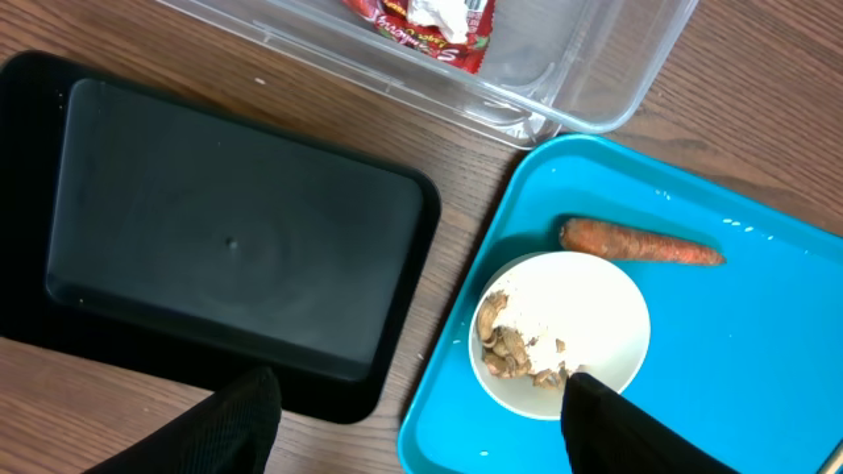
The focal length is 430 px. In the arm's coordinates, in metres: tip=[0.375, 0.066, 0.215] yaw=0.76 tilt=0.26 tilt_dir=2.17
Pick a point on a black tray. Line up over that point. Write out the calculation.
Black tray: pixel (215, 241)
Going straight down, the gripper lands at: (408, 223)
Gap right in the image ≈ -0.140 m
Gap up in the image ≈ -0.014 m
Image right, in the arm's axes = (cos(yaw), sin(yaw)) = (cos(0.76), sin(0.76)) = (0.725, 0.689)
Image up, in the arm's axes = (-sin(yaw), cos(yaw)) = (-0.689, 0.725)
Move = gap right · image right + gap up · image up = -0.140 · (0.725, 0.689) + (-0.014) · (-0.689, 0.725) = (-0.092, -0.107) m
New position = tip + move = (0.375, 0.066) + (-0.092, -0.107) = (0.283, -0.041) m
Distance to move = √((-0.092)² + (-0.107)²) = 0.141 m
Lined up before the move (within 0.02 m)? 0.141 ≥ 0.02, so no
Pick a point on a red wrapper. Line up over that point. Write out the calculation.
Red wrapper: pixel (428, 33)
Going straight down, the gripper lands at: (408, 223)
Gap right in the image ≈ 0.011 m
Gap up in the image ≈ 0.121 m
Image right, in the arm's axes = (cos(yaw), sin(yaw)) = (cos(0.76), sin(0.76)) = (0.725, 0.689)
Image up, in the arm's axes = (-sin(yaw), cos(yaw)) = (-0.689, 0.725)
Move = gap right · image right + gap up · image up = 0.011 · (0.725, 0.689) + 0.121 · (-0.689, 0.725) = (-0.075, 0.095) m
New position = tip + move = (0.375, 0.066) + (-0.075, 0.095) = (0.300, 0.161) m
Distance to move = √((-0.075)² + 0.095²) = 0.121 m
Lined up before the move (within 0.02 m)? 0.121 ≥ 0.02, so no
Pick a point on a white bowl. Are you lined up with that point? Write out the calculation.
White bowl: pixel (569, 281)
Going straight down, the gripper lands at: (408, 223)
Gap right in the image ≈ 0.112 m
Gap up in the image ≈ -0.035 m
Image right, in the arm's axes = (cos(yaw), sin(yaw)) = (cos(0.76), sin(0.76)) = (0.725, 0.689)
Image up, in the arm's axes = (-sin(yaw), cos(yaw)) = (-0.689, 0.725)
Move = gap right · image right + gap up · image up = 0.112 · (0.725, 0.689) + (-0.035) · (-0.689, 0.725) = (0.105, 0.052) m
New position = tip + move = (0.375, 0.066) + (0.105, 0.052) = (0.480, 0.118) m
Distance to move = √(0.105² + 0.052²) = 0.117 m
Lined up (within 0.02 m)? 0.117 ≥ 0.02, so no
